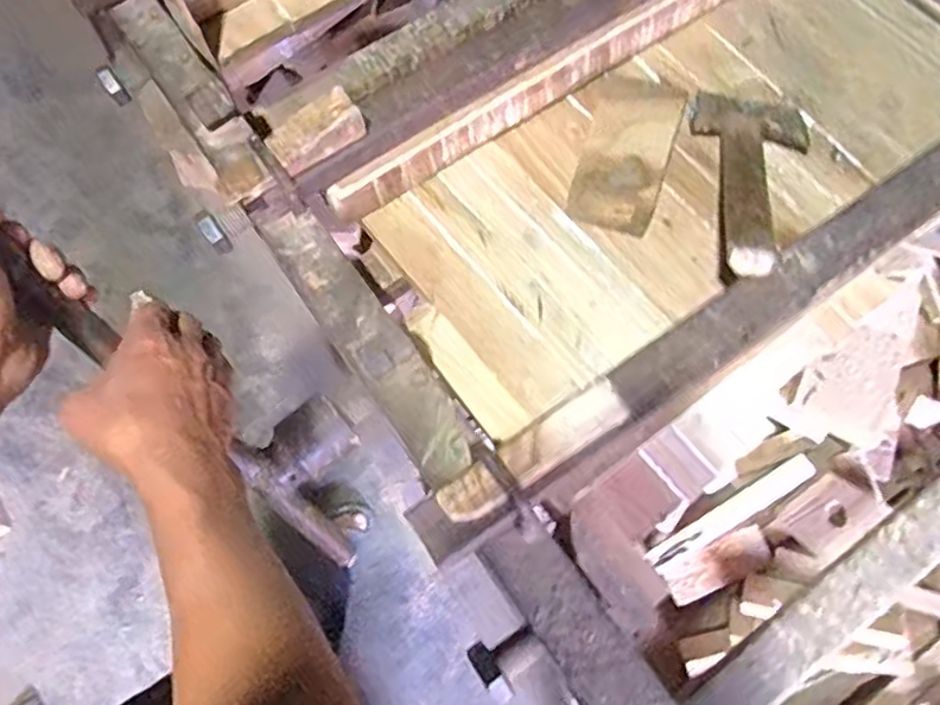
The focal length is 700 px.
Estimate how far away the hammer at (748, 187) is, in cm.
65.0
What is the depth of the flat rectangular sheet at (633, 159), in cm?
72.3
